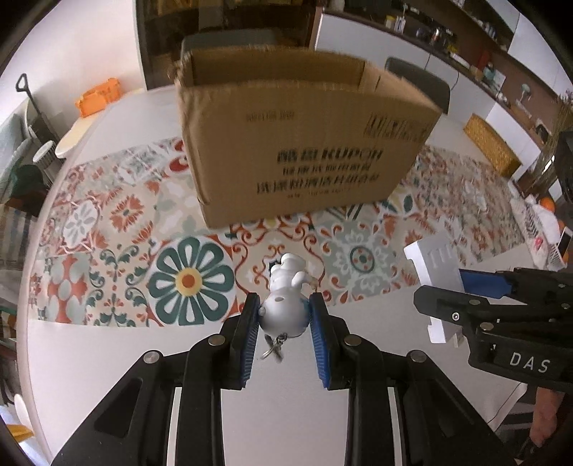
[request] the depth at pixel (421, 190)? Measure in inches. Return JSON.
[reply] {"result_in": 12.1}
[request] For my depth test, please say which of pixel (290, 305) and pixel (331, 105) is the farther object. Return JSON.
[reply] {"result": "pixel (331, 105)"}
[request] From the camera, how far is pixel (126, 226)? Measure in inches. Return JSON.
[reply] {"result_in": 8.6}
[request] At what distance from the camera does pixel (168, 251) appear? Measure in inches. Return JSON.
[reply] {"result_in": 8.3}
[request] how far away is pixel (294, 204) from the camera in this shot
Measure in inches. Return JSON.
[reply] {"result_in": 8.9}
